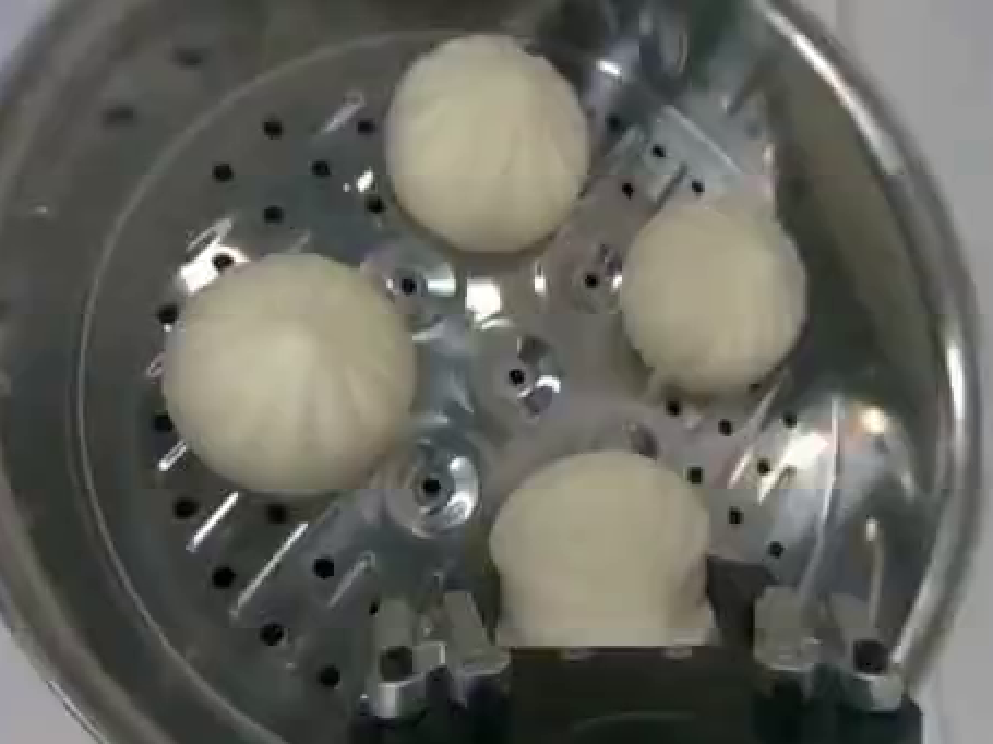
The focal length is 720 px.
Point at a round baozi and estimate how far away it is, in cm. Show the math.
Pixel: (291, 348)
Edge pixels: (164, 375), (415, 375)
Apparent span = 415 - 164 = 251 px
Actual span ~ 6.9 cm
Distance = focal length * actual span / apparent span = 720 * 6.9 / 251 = 19.8 cm
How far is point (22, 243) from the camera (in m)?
0.18
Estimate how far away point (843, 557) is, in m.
0.26
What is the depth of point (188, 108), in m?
0.23
